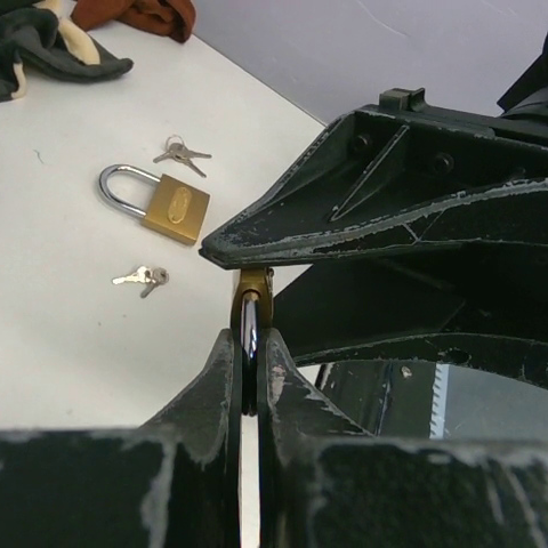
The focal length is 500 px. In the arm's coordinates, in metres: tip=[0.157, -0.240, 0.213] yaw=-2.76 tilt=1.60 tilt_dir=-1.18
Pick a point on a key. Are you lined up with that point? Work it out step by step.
Key: at (159, 276)
Spot straight below the gripper: (252, 337)
Error right in the image ≈ 0.005 m (measured parallel to the ground, though from here the point appears left of the landing spot)
Error up in the image ≈ 0.185 m
Image right, in the arm's axes = (cos(yaw), sin(yaw)) = (cos(-2.76), sin(-2.76)) = (-0.928, -0.372)
Image up, in the arm's axes = (-sin(yaw), cos(yaw)) = (0.372, -0.928)
Move = error right × image right + error up × image up = 0.005 × (-0.928, -0.372) + 0.185 × (0.372, -0.928) = (0.064, -0.174) m
Target = tip + move = (0.157, -0.240) + (0.064, -0.174) = (0.221, -0.414) m
Distance to move = √(0.064² + (-0.174)²) = 0.185 m
Lined up (within 0.02 m)? 0.185 ≥ 0.02, so no
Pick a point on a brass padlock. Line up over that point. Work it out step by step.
Brass padlock: at (171, 217)
Spot straight below the gripper: (252, 337)
Error right in the image ≈ 0.006 m (measured parallel to the ground, though from here the point appears left of the landing spot)
Error up in the image ≈ 0.242 m
Image right, in the arm's axes = (cos(yaw), sin(yaw)) = (cos(-2.76), sin(-2.76)) = (-0.928, -0.372)
Image up, in the arm's axes = (-sin(yaw), cos(yaw)) = (0.372, -0.928)
Move = error right × image right + error up × image up = 0.006 × (-0.928, -0.372) + 0.242 × (0.372, -0.928) = (0.084, -0.227) m
Target = tip + move = (0.157, -0.240) + (0.084, -0.227) = (0.241, -0.467) m
Distance to move = √(0.084² + (-0.227)²) = 0.242 m
Lined up to begin with (within 0.02 m)? 0.242 ≥ 0.02, so no
